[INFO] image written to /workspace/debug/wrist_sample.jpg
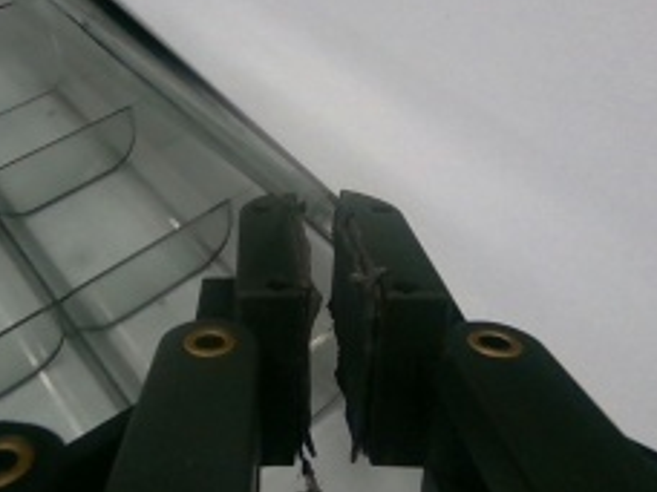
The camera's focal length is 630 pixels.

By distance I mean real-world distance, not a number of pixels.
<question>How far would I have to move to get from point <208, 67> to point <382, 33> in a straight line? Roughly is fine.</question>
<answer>approx. 0.09 metres</answer>
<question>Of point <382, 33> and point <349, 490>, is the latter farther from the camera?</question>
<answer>nope</answer>
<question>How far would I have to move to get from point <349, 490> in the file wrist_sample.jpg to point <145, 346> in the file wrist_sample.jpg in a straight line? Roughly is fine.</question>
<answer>approx. 0.07 metres</answer>
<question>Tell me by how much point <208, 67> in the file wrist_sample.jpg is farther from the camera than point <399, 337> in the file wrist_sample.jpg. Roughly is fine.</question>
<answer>approx. 0.19 metres</answer>
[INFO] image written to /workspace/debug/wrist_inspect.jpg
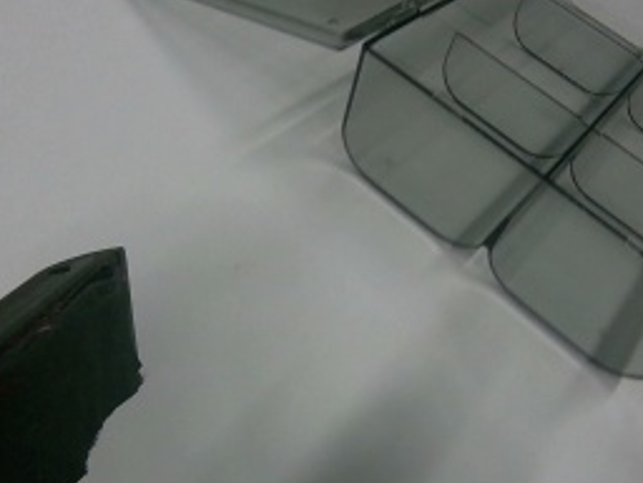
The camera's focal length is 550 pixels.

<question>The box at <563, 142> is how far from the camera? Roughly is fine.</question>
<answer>approx. 0.21 metres</answer>
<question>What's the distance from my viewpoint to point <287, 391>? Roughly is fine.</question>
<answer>approx. 0.14 metres</answer>
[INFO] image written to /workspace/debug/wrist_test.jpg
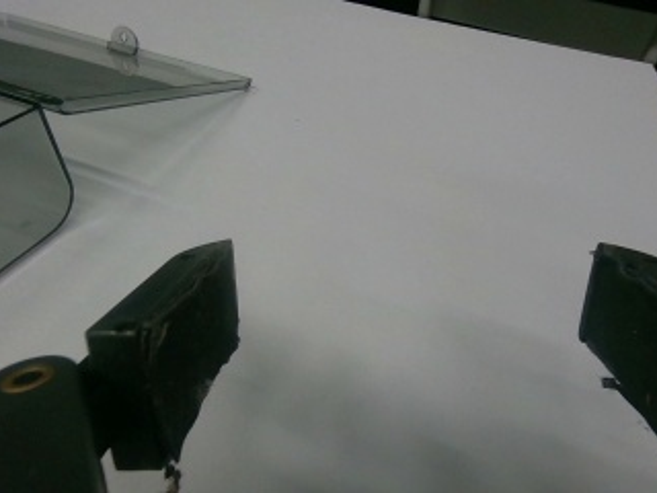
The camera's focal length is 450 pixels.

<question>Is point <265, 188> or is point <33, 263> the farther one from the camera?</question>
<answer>point <265, 188></answer>
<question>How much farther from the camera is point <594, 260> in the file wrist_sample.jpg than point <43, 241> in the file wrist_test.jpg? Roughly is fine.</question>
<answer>0.05 metres</answer>
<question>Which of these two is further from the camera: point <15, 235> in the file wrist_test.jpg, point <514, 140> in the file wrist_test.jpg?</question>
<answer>point <514, 140> in the file wrist_test.jpg</answer>
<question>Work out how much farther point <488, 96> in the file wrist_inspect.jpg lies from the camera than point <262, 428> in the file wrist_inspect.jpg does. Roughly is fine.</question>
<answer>approx. 0.09 metres</answer>
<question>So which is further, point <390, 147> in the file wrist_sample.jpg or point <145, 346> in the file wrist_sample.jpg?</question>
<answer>point <390, 147> in the file wrist_sample.jpg</answer>
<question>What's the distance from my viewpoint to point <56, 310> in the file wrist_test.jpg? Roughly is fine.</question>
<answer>approx. 0.15 metres</answer>
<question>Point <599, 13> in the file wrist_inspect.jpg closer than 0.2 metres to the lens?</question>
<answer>nope</answer>
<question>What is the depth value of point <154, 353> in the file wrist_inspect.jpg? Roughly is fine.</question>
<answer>approx. 0.14 metres</answer>
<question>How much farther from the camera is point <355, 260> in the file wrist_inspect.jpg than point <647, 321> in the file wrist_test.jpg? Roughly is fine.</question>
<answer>0.10 metres</answer>
